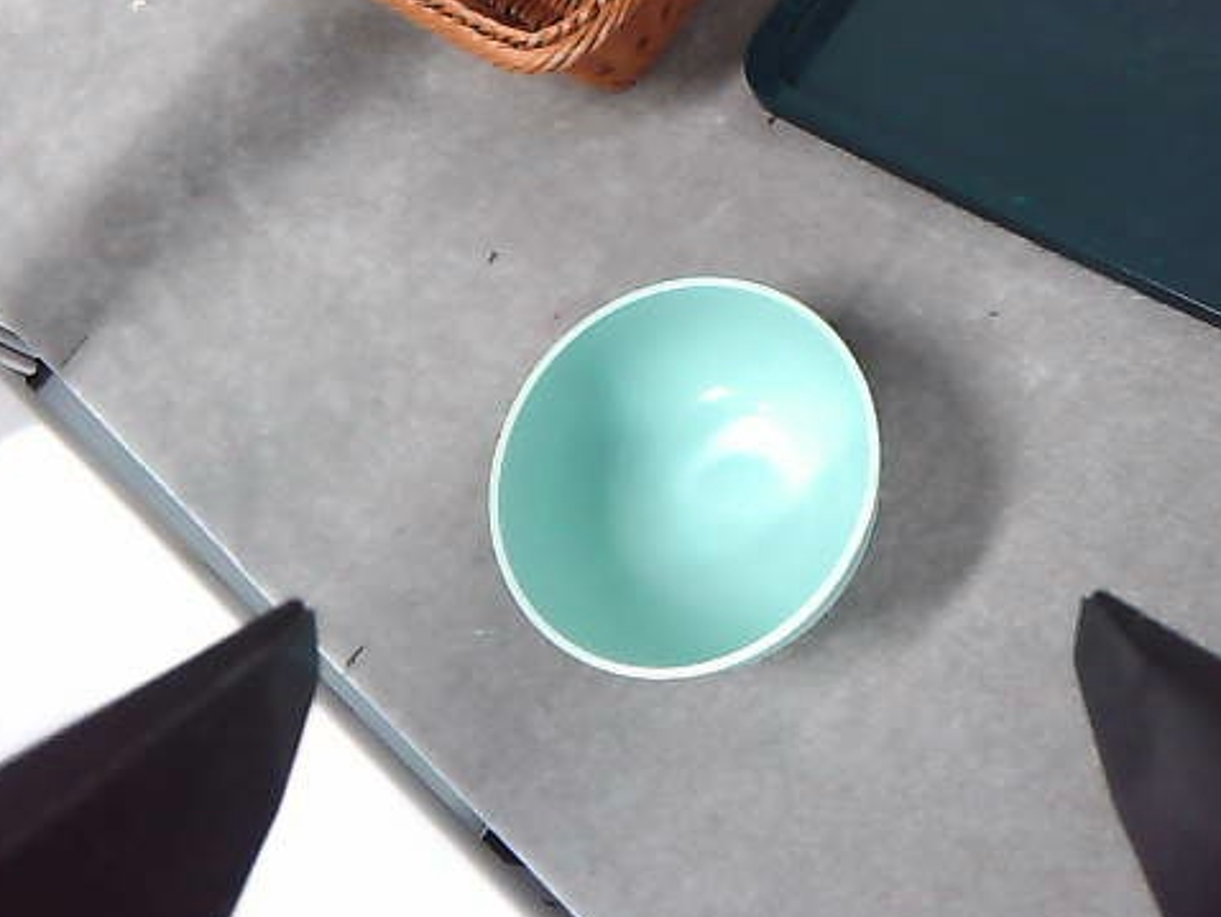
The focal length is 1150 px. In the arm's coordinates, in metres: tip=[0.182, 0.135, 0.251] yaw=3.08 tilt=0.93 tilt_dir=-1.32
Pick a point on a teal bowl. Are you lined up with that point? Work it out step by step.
Teal bowl: pixel (685, 476)
Going straight down, the gripper lands at: (1016, 844)
Error right in the picture ≈ -0.093 m
Error up in the picture ≈ 0.115 m
Picture right, in the arm's axes = (cos(yaw), sin(yaw)) = (cos(3.08), sin(3.08)) = (-0.998, 0.062)
Picture up, in the arm's axes = (-sin(yaw), cos(yaw)) = (-0.062, -0.998)
Move = error right * picture right + error up * picture up = -0.093 * (-0.998, 0.062) + 0.115 * (-0.062, -0.998) = (0.086, -0.121) m
New position = tip + move = (0.182, 0.135) + (0.086, -0.121) = (0.268, 0.014) m
Length of the move = sqrt(0.086^2 + (-0.121)^2) = 0.148 m
Lined up (within 0.02 m)? 0.148 >= 0.02, so no
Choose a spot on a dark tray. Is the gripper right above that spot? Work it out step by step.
Dark tray: pixel (1191, 54)
Going straight down, the gripper lands at: (1016, 844)
Error right in the picture ≈ 0.087 m
Error up in the picture ≈ 0.237 m
Picture right, in the arm's axes = (cos(yaw), sin(yaw)) = (cos(3.08), sin(3.08)) = (-0.998, 0.062)
Picture up, in the arm's axes = (-sin(yaw), cos(yaw)) = (-0.062, -0.998)
Move = error right * picture right + error up * picture up = 0.087 * (-0.998, 0.062) + 0.237 * (-0.062, -0.998) = (-0.102, -0.231) m
New position = tip + move = (0.182, 0.135) + (-0.102, -0.231) = (0.080, -0.096) m
Length of the move = sqrt((-0.102)^2 + (-0.231)^2) = 0.253 m
Lined up (within 0.02 m)? 0.253 >= 0.02, so no
